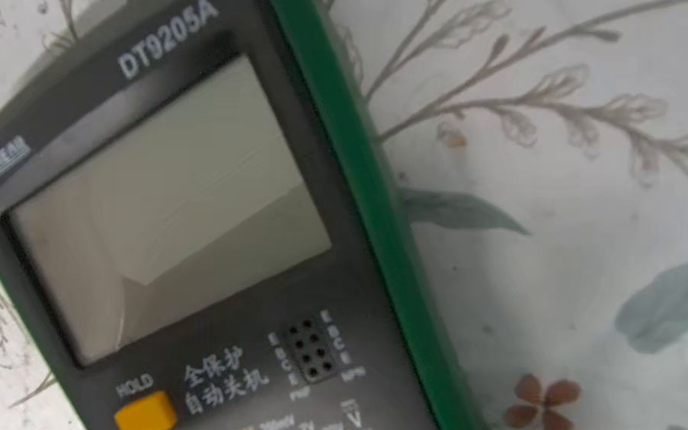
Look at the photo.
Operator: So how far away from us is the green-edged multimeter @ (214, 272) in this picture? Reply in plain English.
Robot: Roughly 0.096 meters from the viewpoint.
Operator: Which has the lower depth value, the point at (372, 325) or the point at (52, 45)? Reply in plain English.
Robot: Looks like the point at (372, 325).
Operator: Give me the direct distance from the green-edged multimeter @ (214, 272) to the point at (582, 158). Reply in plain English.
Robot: The distance is about 0.076 meters.
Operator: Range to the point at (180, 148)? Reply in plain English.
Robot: Approximately 0.094 meters.
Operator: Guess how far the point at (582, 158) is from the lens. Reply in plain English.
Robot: Around 0.111 meters.
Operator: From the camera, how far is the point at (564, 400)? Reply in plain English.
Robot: About 0.117 meters from the camera.
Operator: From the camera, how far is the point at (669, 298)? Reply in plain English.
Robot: Its depth is about 0.112 meters.
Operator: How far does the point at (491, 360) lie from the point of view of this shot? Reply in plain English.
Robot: Approximately 0.119 meters.
